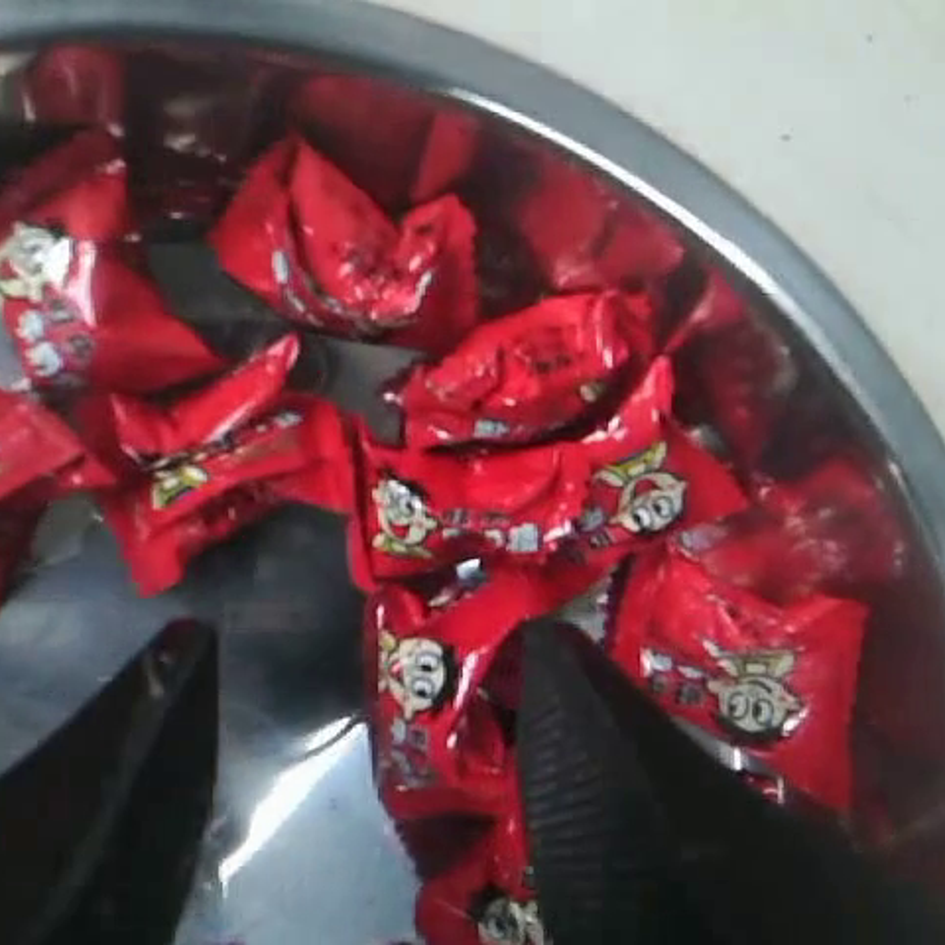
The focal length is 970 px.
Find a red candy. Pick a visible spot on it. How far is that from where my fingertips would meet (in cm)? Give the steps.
Where the fingertips would meet: at (377, 692), depth ~ 12.0 cm
Red candy: at (302, 237), depth ~ 13.1 cm
Forward = object depth - fingertip depth = 13.1 - 12.0 = 1.1 cm
Right of the fingertips ~ -1.0 cm
Down from the fingertips ~ -5.9 cm
Total distance = sqrt(forward**2 + right**2 + down**2) = sqrt(1.1**2 + (-1.0)**2 + (-5.9)**2) = 6.1 cm
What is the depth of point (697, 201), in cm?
12.2
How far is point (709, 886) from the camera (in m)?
0.066
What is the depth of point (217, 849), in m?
0.156
